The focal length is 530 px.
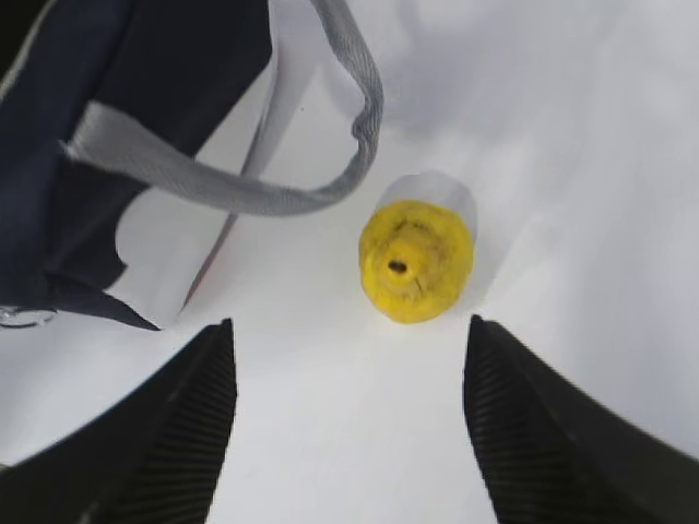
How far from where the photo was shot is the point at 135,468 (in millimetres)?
69

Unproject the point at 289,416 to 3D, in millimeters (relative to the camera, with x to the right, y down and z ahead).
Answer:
(-41, 114, 352)

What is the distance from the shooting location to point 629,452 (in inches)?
2.77

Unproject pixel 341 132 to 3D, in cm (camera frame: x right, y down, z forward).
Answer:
(-0.8, -7.8, 38.2)

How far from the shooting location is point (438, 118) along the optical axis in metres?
0.376

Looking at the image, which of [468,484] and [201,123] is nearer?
[201,123]

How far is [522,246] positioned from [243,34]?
0.218m

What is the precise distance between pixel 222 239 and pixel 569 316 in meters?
0.238

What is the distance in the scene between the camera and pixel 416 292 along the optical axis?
0.956 feet

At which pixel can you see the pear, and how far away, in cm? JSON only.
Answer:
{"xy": [417, 258], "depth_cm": 29.4}

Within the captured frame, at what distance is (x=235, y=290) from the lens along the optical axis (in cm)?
37.0

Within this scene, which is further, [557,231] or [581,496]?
[557,231]

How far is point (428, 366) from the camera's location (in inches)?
13.69

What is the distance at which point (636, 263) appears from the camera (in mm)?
345

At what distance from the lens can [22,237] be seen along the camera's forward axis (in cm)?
17.7

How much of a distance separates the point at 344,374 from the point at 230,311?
8.9 centimetres

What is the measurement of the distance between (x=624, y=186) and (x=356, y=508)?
269 mm

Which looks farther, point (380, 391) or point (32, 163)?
point (380, 391)
